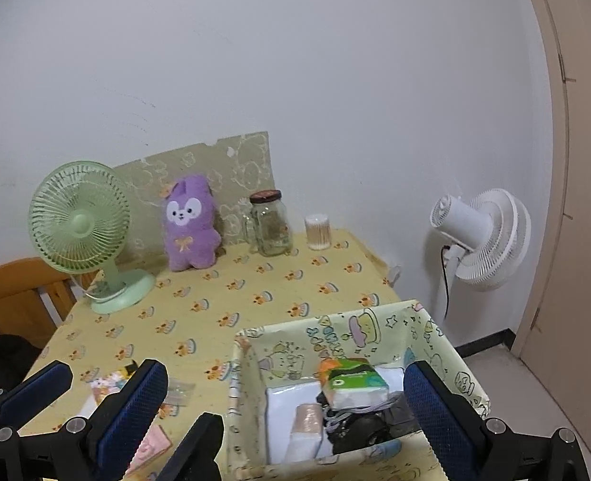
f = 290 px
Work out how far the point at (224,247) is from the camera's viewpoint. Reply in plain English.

Close to 74 centimeters.

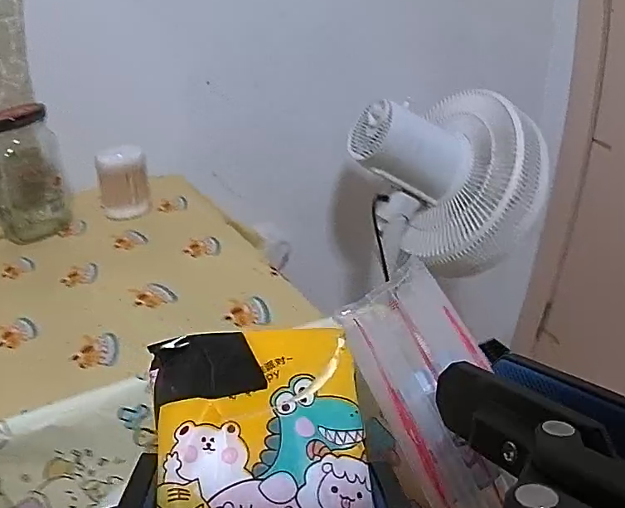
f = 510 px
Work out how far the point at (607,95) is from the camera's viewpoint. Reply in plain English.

Close to 93 centimeters.

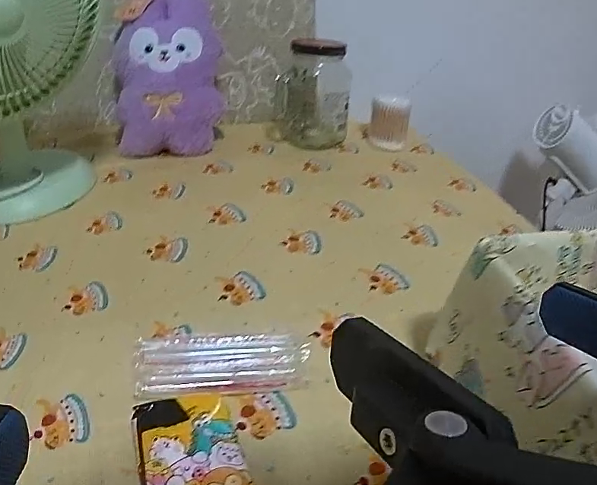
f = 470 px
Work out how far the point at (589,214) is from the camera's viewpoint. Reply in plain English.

Close to 73 centimeters.

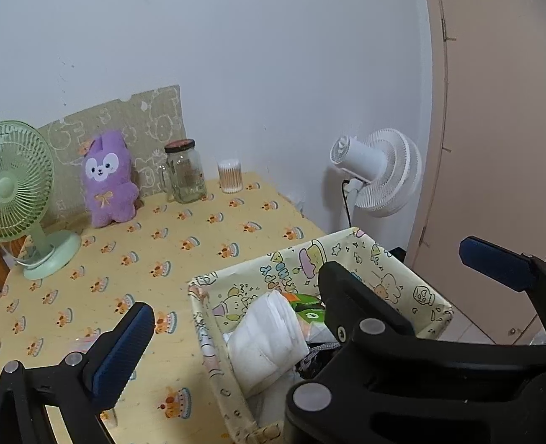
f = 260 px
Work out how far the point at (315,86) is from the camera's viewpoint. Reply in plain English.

Close to 71 centimeters.

